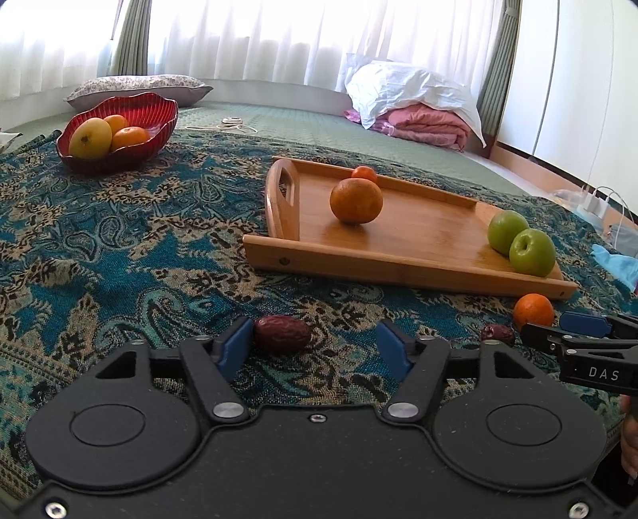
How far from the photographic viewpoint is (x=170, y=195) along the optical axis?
297 millimetres

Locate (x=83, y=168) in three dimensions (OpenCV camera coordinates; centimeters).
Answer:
(-33.1, -11.8, 31.5)

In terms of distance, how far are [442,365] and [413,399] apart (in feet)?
0.068

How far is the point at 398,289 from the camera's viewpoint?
23.4cm

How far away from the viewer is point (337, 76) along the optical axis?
4.846 ft

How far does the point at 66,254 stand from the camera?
0.601 ft

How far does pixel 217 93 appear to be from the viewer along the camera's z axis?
1465 mm

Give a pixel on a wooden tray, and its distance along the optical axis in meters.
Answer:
[419,240], 0.308 meters

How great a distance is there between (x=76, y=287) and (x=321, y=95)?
168.1 cm

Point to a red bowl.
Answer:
(130,119)

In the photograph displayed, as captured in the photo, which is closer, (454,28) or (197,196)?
(197,196)

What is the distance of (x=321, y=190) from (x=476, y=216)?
0.863ft

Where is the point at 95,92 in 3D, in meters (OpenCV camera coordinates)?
(-0.910, -0.656, 0.836)

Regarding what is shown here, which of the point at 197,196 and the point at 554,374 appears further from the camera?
the point at 197,196

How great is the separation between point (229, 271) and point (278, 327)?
7.6 cm

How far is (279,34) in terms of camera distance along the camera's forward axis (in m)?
1.320

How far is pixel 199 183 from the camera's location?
323 millimetres

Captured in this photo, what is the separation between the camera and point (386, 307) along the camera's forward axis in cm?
20.9

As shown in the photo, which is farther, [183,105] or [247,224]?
[183,105]

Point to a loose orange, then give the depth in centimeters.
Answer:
(532, 310), 19.5 centimeters
